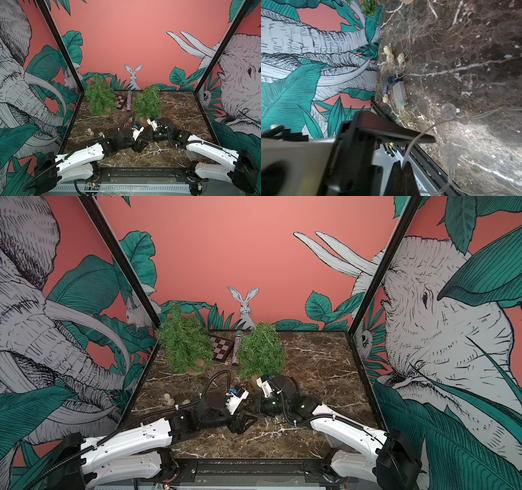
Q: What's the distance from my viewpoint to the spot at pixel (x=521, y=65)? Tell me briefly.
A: The depth is 13.9 cm.
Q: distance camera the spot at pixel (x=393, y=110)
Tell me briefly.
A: It's 46.6 cm away.
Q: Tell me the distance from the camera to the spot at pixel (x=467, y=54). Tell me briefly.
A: About 20.1 cm.
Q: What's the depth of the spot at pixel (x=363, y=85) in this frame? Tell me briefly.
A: Maybe 66.9 cm.
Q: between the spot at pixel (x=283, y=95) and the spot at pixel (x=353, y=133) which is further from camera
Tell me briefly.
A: The spot at pixel (x=283, y=95) is more distant.
